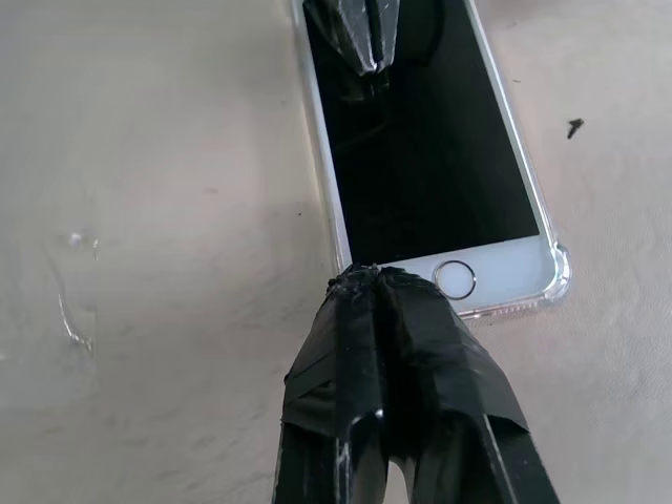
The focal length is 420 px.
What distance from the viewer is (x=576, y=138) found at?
0.391ft

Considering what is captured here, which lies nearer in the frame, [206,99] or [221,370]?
[221,370]

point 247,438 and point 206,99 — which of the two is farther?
point 206,99

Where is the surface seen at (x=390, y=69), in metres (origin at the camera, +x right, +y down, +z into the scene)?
(0.018, -0.054, 0.122)

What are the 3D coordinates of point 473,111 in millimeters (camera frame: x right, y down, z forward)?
(41, -40, 117)

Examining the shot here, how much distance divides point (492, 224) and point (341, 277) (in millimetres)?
45

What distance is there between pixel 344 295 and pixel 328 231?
3.6cm

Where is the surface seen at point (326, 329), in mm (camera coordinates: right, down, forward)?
(-1, 14, 74)

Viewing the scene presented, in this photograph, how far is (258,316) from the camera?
4.35 inches

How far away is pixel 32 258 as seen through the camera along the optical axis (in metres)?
0.118

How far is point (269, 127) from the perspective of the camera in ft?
0.407

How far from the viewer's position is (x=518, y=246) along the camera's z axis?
0.348 ft

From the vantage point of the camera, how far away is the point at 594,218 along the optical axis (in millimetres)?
113

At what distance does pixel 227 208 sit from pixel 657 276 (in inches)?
4.65

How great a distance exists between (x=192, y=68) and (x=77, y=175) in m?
0.049

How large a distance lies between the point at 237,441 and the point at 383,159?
83mm

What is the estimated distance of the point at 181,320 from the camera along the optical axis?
0.366 feet

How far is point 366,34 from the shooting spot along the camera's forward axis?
0.109 meters

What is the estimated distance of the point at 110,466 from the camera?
10.3 cm

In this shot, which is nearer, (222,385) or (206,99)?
(222,385)

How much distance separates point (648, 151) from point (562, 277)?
0.048 metres
